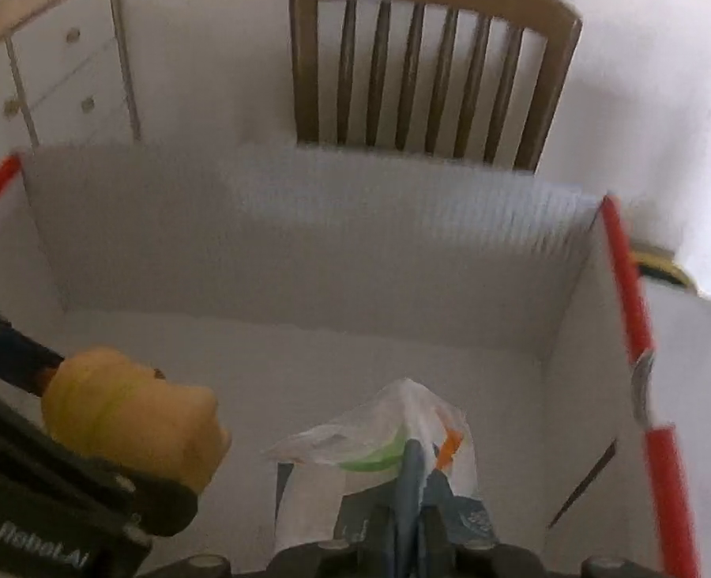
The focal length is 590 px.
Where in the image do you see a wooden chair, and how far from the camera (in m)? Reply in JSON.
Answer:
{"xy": [435, 71], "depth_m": 0.941}

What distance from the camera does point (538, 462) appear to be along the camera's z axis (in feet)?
0.825

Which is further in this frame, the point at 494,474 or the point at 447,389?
the point at 447,389

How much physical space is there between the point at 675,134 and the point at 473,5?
1.423 ft

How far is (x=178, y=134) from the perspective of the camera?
113.6 centimetres

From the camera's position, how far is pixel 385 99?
0.991 metres

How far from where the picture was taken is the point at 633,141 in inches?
38.03

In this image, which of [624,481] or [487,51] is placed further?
[487,51]

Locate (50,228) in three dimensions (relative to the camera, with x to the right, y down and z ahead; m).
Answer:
(-0.158, -0.036, 0.275)

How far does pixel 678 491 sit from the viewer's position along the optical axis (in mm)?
133

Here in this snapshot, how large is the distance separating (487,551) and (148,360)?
0.774ft

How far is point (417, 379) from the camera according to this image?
283 mm

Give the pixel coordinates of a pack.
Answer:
(388, 459)

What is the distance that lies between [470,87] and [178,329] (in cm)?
77.3

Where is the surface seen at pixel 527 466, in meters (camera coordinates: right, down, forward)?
(0.078, 0.079, 0.250)

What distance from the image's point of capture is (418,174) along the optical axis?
23.7cm

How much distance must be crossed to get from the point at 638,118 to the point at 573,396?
0.882 m

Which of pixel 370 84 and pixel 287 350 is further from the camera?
pixel 370 84

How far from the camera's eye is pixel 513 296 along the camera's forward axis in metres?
0.272
